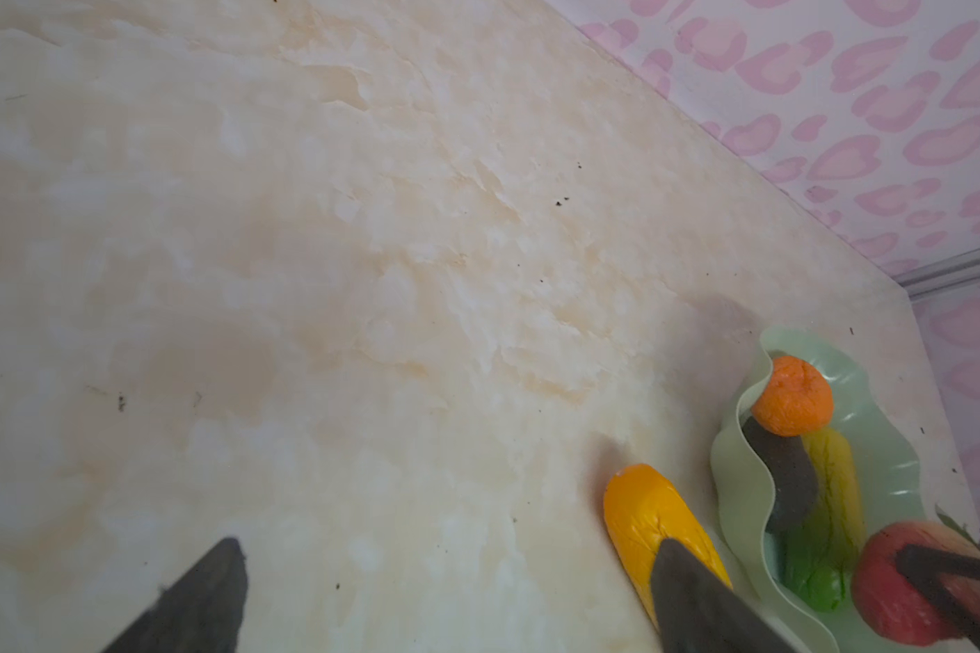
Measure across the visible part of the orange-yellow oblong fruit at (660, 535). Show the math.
Actual size ≈ 4.6 cm
Edges: (620, 557), (695, 518)
Size in the image = √((695 − 620)² + (557 − 518)²) = 85 px
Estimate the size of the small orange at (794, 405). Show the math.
Actual size ≈ 5.0 cm
Edges: (782, 435), (812, 366)
Size in the image = √((812 − 782)² + (435 − 366)²) = 75 px
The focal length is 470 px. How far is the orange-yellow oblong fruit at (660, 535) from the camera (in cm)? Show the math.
Depth = focal length × actual size ÷ size in the image = 470 × 4.6 ÷ 85 = 25.4 cm
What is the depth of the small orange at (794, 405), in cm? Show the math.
Depth = focal length × actual size ÷ size in the image = 470 × 5.0 ÷ 75 = 31.3 cm
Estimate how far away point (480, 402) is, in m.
0.27
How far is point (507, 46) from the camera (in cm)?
39.4
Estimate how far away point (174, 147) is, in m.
0.23
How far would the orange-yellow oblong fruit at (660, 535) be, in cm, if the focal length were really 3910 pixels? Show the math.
Depth = focal length × actual size ÷ size in the image = 3910 × 4.6 ÷ 85 = 211.6 cm
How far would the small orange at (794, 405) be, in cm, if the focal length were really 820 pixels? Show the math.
Depth = focal length × actual size ÷ size in the image = 820 × 5.0 ÷ 75 = 54.7 cm
